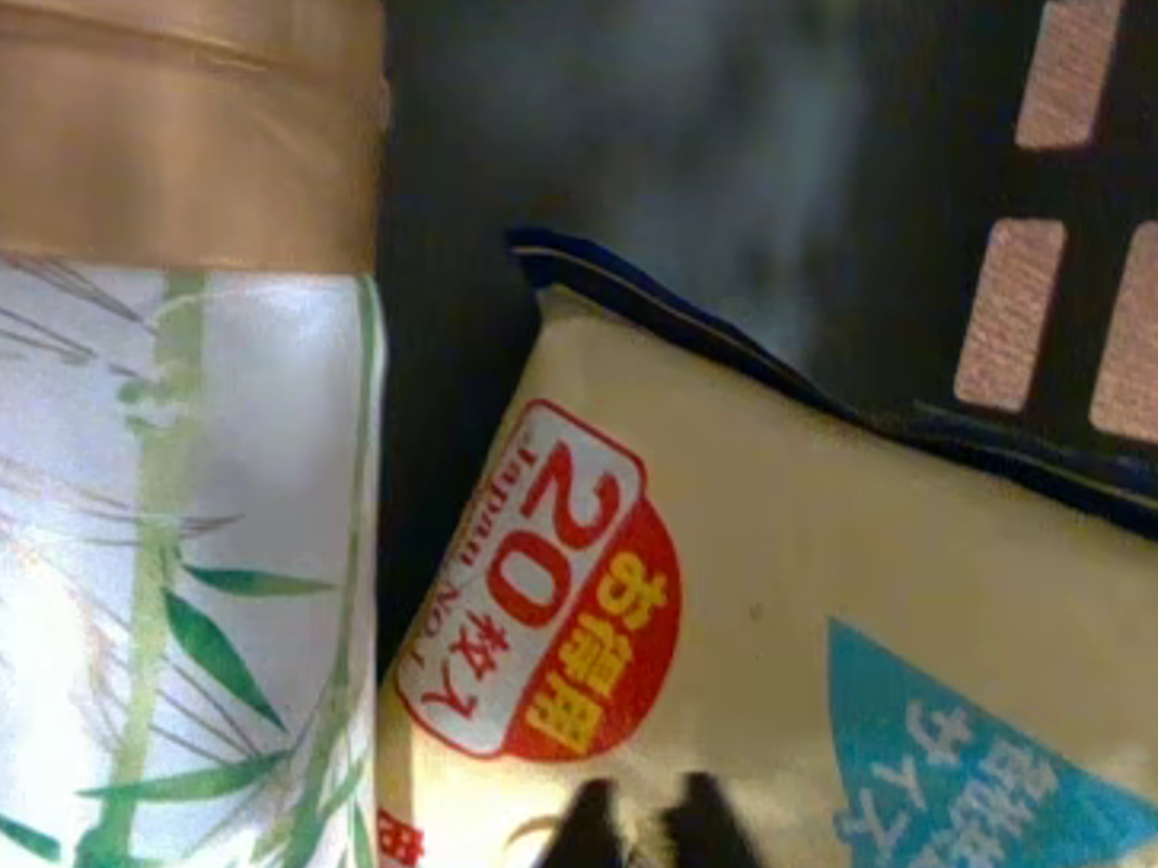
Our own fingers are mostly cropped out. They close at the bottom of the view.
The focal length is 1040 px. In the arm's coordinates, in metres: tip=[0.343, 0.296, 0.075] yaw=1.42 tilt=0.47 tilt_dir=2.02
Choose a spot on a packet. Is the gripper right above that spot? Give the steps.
Packet: at (1140, 808)
Going straight down, the gripper lands at: (593, 759)
Offset right in the image ≈ 0.033 m
Offset up in the image ≈ 0.007 m, after correcting for the viewing angle (in raw pixels, the point is below the landing spot)
Image right, in the arm's axes = (cos(yaw), sin(yaw)) = (cos(1.42), sin(1.42)) = (0.150, 0.989)
Image up, in the arm's axes = (-sin(yaw), cos(yaw)) = (-0.989, 0.150)
Move = offset right × image right + offset up × image up = 0.033 × (0.150, 0.989) + 0.007 × (-0.989, 0.150) = (-0.002, 0.034) m
Goal = tip + move = (0.343, 0.296) + (-0.002, 0.034) = (0.341, 0.330) m
Length of the move = √((-0.002)² + 0.034²) = 0.034 m
Lined up (within 0.02 m)? 0.034 ≥ 0.02, so no
